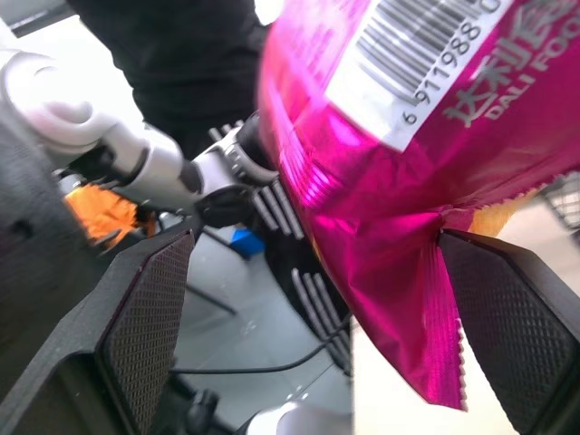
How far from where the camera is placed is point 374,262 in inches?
3.95

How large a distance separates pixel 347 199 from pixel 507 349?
0.04 meters

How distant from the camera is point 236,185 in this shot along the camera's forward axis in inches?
14.38

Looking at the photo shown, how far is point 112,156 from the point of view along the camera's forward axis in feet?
0.90

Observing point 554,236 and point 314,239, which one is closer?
point 314,239

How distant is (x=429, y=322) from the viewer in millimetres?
105

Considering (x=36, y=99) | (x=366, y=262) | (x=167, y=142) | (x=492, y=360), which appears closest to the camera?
(x=492, y=360)

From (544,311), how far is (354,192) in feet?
0.14

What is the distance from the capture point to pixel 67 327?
0.06m

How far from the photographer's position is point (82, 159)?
265 millimetres

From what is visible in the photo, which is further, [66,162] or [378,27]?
[66,162]

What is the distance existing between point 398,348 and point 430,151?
65 millimetres

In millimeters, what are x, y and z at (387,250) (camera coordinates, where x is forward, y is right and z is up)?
(98, 28, -9)

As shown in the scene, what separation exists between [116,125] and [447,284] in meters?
0.26

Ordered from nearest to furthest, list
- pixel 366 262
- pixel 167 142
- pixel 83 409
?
pixel 83 409 → pixel 366 262 → pixel 167 142

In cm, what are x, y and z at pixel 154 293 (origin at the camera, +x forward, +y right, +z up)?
(7.4, -2.7, -1.6)

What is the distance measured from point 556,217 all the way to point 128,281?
413 millimetres

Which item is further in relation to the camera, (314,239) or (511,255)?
(314,239)

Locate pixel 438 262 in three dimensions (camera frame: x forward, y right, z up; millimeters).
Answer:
(94, 40, -12)

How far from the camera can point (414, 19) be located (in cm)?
6.0

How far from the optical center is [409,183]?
0.251 ft

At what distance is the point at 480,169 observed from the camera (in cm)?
7.4
